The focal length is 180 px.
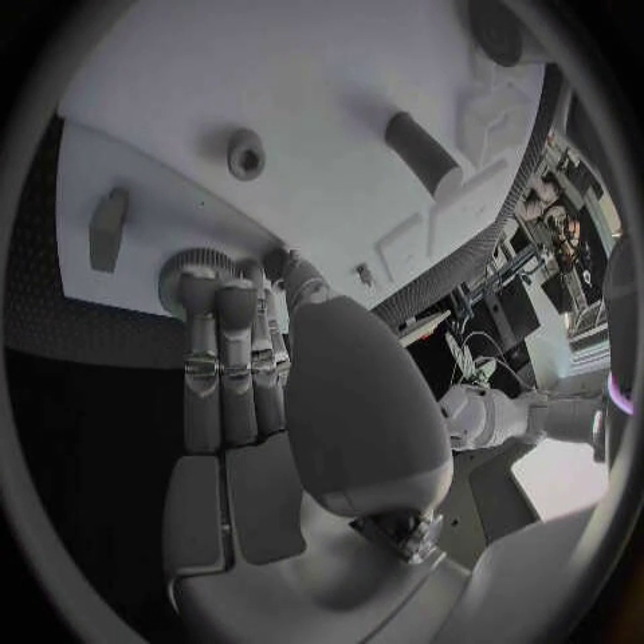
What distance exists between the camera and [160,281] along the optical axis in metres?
0.092

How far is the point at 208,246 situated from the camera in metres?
0.097

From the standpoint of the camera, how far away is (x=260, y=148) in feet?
0.150

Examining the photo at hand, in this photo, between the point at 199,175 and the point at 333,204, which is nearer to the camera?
the point at 199,175

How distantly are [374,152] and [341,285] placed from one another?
134 millimetres

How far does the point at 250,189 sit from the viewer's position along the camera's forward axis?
0.070 meters

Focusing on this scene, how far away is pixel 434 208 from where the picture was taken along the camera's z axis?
0.138 metres

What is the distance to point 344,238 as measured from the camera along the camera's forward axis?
13.7cm

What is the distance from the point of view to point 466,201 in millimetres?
137

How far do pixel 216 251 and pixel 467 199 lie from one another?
234 millimetres

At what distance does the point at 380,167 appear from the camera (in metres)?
0.085

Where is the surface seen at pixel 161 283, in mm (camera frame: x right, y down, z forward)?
(-100, -19, 90)

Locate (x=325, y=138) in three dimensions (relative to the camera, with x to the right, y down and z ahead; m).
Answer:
(0.004, -0.064, 0.064)

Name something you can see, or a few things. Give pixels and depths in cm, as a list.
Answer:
- dark cylinder (423, 150): 5.3 cm
- short peg (247, 153): 4.7 cm

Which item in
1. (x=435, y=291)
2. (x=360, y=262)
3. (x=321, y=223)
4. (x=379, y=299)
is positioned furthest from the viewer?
(x=435, y=291)

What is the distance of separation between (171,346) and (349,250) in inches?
8.37

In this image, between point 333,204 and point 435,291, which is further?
point 435,291

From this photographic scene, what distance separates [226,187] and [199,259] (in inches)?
1.82
